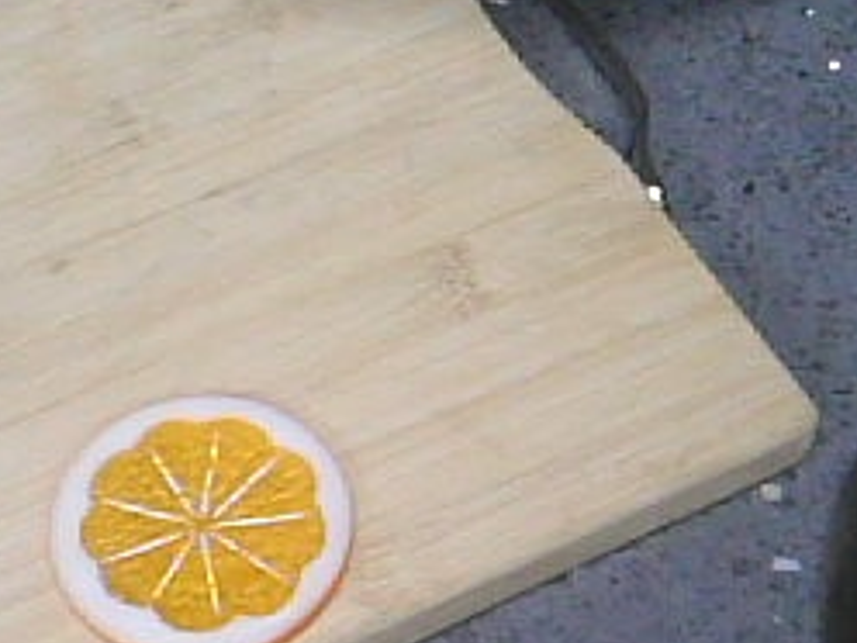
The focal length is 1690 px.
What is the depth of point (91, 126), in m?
0.394
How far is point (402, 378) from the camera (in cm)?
34.8
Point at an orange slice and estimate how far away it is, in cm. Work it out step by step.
Location: (202, 520)
Endpoints: (53, 530), (350, 530)
Size in the image = 350 - 53 = 297 px
Physical size: about 5.8 cm
Distance = focal length * physical size / size in the image = 1690 * 5.8 / 297 = 33.0 cm
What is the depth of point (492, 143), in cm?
38.3
